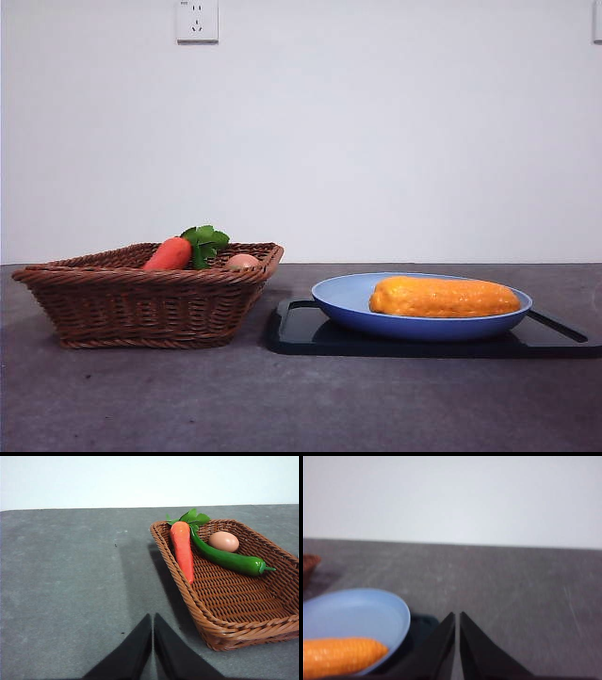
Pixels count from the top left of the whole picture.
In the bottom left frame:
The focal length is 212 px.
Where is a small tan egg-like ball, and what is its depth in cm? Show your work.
Position in the image: (223, 541)
Opposite edges: (209, 537), (238, 544)
Size in the image = √((238 - 209)² + (544 - 537)²) = 30 px
Physical size ≈ 5.7 cm
Depth = focal length · physical size / size in the image = 212 · 5.7 / 30 = 40.3 cm
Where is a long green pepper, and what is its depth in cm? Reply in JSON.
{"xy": [227, 558], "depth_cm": 37.1}
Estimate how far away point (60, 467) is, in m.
0.61
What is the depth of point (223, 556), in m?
0.38
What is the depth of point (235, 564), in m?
0.36
